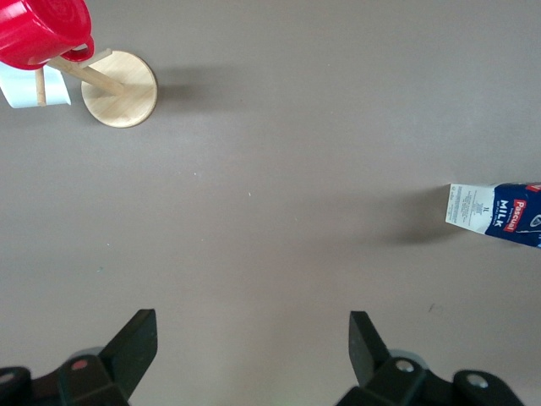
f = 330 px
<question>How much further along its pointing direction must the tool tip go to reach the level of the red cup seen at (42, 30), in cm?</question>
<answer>Roughly 12.3 cm.</answer>
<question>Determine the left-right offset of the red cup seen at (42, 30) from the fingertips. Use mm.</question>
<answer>Approximately 181 mm left.</answer>
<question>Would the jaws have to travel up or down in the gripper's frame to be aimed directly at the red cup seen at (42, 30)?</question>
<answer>The gripper should go up.</answer>
